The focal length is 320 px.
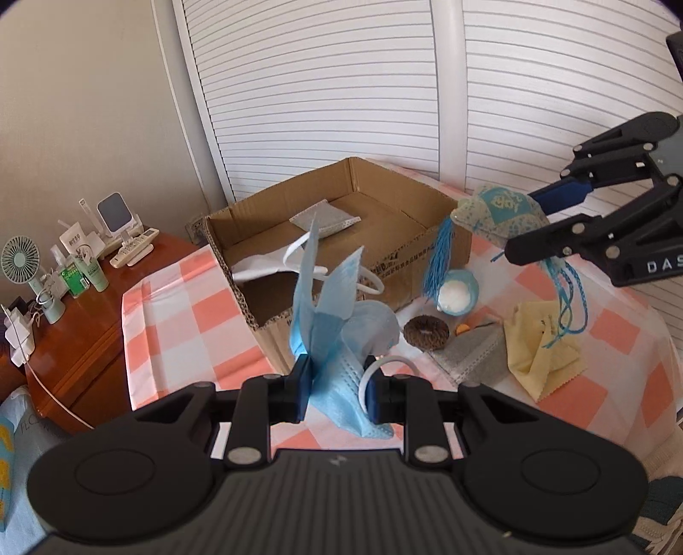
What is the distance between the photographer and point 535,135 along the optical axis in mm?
387

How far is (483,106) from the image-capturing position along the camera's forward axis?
40.7cm

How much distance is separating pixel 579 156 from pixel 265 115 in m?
0.738

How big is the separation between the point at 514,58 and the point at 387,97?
259 mm

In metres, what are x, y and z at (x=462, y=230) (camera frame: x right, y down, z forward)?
(0.127, -0.056, 0.306)

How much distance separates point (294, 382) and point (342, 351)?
2.7 cm

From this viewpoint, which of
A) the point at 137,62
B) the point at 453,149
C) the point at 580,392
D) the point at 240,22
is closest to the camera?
the point at 580,392

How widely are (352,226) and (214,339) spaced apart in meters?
0.228

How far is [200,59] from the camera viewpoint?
670mm

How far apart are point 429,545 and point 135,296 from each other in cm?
48.8

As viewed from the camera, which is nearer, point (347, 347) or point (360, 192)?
point (347, 347)

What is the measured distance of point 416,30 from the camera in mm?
398

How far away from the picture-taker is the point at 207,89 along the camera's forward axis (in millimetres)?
741

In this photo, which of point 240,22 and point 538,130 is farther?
point 240,22

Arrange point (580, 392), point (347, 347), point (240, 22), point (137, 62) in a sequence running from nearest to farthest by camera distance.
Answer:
point (347, 347) < point (580, 392) < point (240, 22) < point (137, 62)

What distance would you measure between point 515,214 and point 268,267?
0.223 m

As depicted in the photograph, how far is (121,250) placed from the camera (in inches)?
22.58

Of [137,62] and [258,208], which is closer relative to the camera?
[258,208]

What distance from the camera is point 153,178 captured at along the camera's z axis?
800 millimetres

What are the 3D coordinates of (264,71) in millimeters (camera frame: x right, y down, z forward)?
(-174, -502, 614)

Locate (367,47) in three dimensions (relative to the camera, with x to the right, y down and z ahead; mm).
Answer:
(53, -439, 466)

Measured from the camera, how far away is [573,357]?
234mm

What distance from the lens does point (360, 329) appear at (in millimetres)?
138
